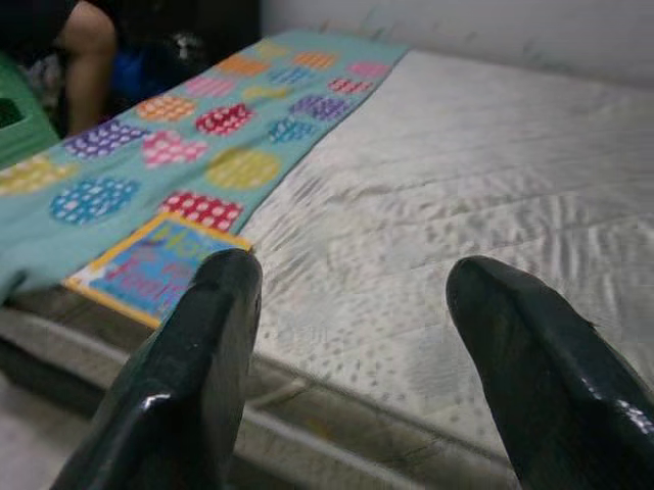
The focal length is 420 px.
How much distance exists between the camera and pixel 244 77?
3.754 feet

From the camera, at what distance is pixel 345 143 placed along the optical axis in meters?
0.89

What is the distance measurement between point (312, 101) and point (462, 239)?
585 mm

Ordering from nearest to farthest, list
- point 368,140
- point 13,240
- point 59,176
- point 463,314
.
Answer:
point 463,314, point 13,240, point 59,176, point 368,140

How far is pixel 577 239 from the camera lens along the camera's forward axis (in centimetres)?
66.8

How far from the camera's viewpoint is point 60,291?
0.53 m

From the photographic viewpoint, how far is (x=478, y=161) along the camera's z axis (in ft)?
2.80

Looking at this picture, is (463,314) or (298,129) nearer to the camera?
(463,314)

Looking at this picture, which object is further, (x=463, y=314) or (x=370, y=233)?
(x=370, y=233)

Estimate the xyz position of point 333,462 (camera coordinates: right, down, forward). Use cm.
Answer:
(0.2, 24.0, 45.9)

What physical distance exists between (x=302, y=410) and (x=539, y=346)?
424 mm

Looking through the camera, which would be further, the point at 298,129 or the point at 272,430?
the point at 298,129

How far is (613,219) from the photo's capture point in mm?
717

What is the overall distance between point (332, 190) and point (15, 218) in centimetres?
50.0

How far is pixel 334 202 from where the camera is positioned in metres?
0.71

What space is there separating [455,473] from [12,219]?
0.69 metres

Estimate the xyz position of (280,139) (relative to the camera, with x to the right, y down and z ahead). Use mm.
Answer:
(-107, -223, 875)

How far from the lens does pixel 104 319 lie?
514 millimetres

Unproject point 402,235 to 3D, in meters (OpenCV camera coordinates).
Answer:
(0.110, -0.016, 0.652)

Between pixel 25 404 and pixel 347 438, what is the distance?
2.521 feet

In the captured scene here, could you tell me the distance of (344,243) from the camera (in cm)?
63.2

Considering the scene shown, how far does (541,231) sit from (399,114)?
48.9cm

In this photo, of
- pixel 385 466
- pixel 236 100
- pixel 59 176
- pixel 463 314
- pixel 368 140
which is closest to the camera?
pixel 463 314
